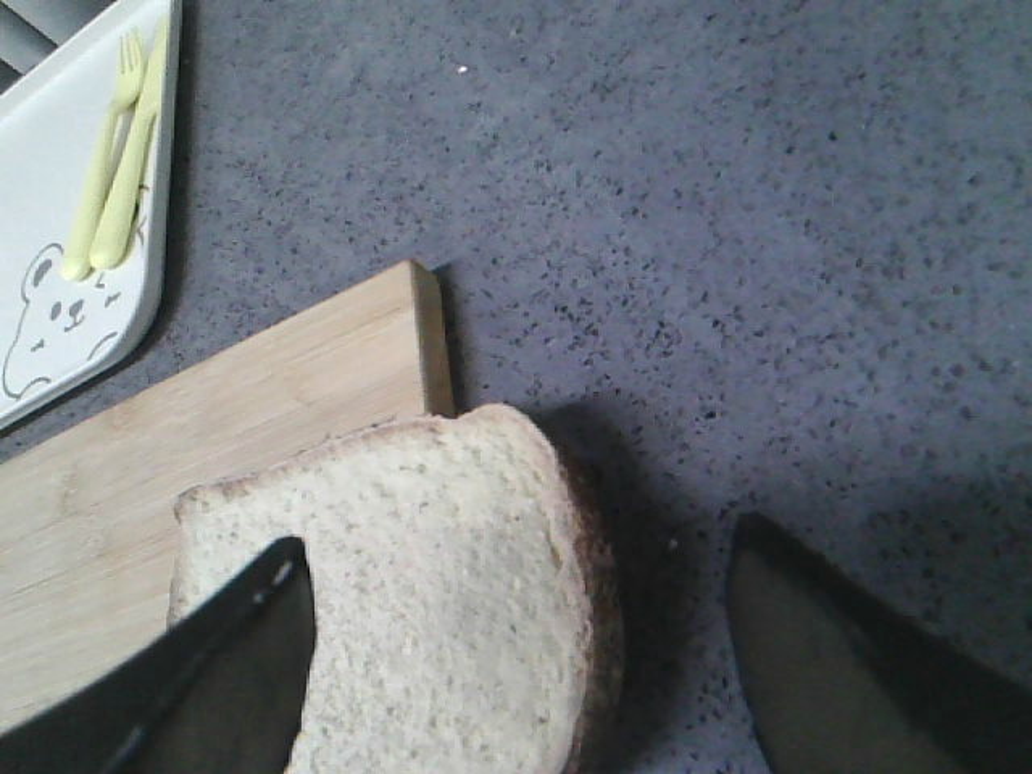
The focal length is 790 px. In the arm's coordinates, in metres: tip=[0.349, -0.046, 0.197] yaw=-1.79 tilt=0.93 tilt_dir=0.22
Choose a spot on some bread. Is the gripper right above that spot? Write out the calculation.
Bread: at (463, 576)
Going straight down, the gripper lands at: (723, 647)
Gap right in the picture ≈ -0.051 m
Gap up in the picture ≈ 0.017 m
Picture right, in the arm's axes = (cos(yaw), sin(yaw)) = (cos(-1.79), sin(-1.79)) = (-0.217, -0.976)
Picture up, in the arm's axes = (-sin(yaw), cos(yaw)) = (0.976, -0.217)
Move = gap right × picture right + gap up × picture up = -0.051 × (-0.217, -0.976) + 0.017 × (0.976, -0.217) = (0.028, 0.046) m
New position = tip + move = (0.349, -0.046) + (0.028, 0.046) = (0.377, 0.000) m
Length of the move = √(0.028² + 0.046²) = 0.054 m
Lined up (within 0.02 m)? 0.054 ≥ 0.02, so no
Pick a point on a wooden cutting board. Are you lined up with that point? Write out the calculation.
Wooden cutting board: at (87, 524)
Going straight down, the gripper lands at: (723, 647)
Gap right in the picture ≈ -0.232 m
Gap up in the picture ≈ 0.060 m
Picture right, in the arm's axes = (cos(yaw), sin(yaw)) = (cos(-1.79), sin(-1.79)) = (-0.217, -0.976)
Picture up, in the arm's axes = (-sin(yaw), cos(yaw)) = (0.976, -0.217)
Move = gap right × picture right + gap up × picture up = -0.232 × (-0.217, -0.976) + 0.060 × (0.976, -0.217) = (0.109, 0.213) m
New position = tip + move = (0.349, -0.046) + (0.109, 0.213) = (0.458, 0.167) m
Length of the move = √(0.109² + 0.213²) = 0.239 m
Lined up (within 0.02 m)? 0.239 ≥ 0.02, so no
